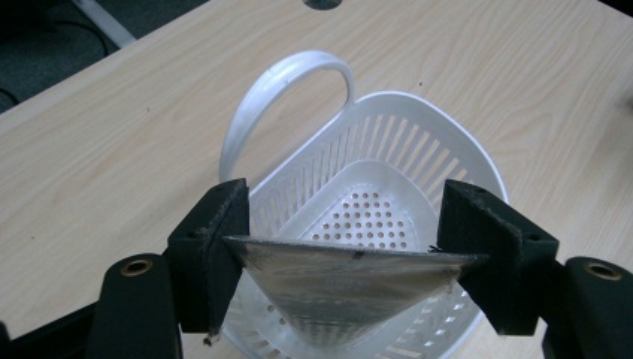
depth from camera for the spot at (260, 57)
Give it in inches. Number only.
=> 13.3
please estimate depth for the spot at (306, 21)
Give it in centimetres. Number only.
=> 36.6
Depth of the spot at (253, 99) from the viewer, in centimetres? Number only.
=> 11.9
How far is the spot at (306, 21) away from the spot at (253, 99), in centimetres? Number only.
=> 28.9
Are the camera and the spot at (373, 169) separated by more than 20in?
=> No
